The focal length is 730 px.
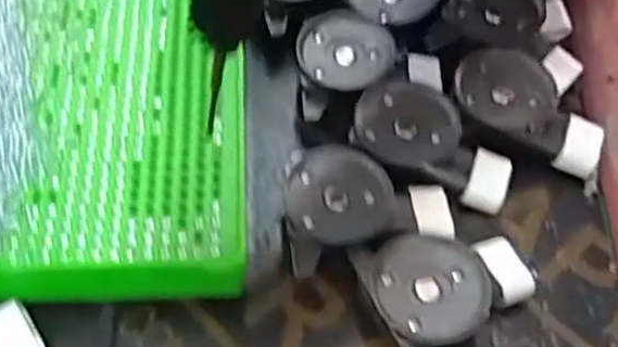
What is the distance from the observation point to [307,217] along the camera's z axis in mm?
289

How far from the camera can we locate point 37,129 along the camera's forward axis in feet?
1.046

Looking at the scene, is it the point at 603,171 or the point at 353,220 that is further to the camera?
the point at 603,171

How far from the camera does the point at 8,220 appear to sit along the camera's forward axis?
11.58 inches

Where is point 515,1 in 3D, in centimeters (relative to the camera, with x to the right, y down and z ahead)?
(9.5, -7.9, 35.3)

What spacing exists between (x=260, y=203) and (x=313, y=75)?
0.062 meters

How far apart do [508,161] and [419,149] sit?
0.134 feet

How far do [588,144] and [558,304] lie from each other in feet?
0.243

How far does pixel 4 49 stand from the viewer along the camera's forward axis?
1.125 feet

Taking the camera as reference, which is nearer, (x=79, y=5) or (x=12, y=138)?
(x=12, y=138)

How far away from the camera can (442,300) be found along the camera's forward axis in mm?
270

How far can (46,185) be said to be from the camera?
0.306 metres

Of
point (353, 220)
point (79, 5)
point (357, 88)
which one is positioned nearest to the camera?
point (353, 220)

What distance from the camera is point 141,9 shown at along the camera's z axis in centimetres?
36.1

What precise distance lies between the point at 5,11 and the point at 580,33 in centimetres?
28.1

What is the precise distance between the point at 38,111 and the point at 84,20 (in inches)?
2.31

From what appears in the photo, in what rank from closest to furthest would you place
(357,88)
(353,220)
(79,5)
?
(353,220) < (357,88) < (79,5)

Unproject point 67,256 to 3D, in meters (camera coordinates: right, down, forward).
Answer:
(-0.098, 0.034, 0.289)

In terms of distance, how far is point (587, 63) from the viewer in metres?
0.356

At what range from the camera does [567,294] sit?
0.978ft

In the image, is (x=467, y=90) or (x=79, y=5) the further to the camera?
(x=79, y=5)

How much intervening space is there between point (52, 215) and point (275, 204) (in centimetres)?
9.5

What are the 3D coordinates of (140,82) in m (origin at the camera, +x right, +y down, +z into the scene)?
(-0.079, -0.042, 0.338)
